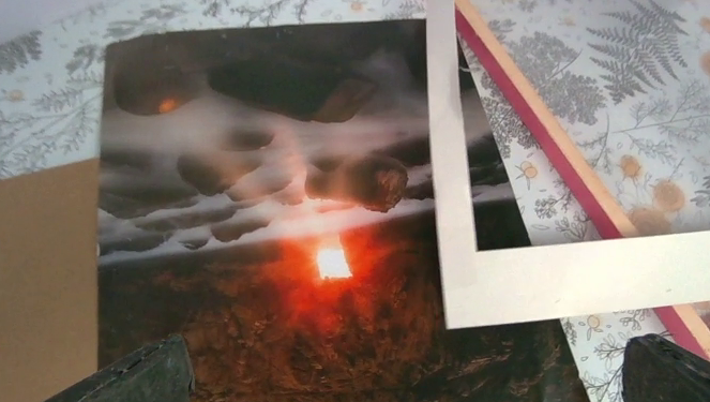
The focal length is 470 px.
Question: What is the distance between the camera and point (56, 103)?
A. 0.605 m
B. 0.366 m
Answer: B

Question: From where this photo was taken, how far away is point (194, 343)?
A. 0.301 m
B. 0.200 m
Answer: A

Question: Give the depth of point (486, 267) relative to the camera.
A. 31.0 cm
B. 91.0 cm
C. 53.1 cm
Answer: A

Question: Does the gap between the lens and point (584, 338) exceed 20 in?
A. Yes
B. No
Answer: B

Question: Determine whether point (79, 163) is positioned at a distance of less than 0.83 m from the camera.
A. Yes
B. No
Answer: A

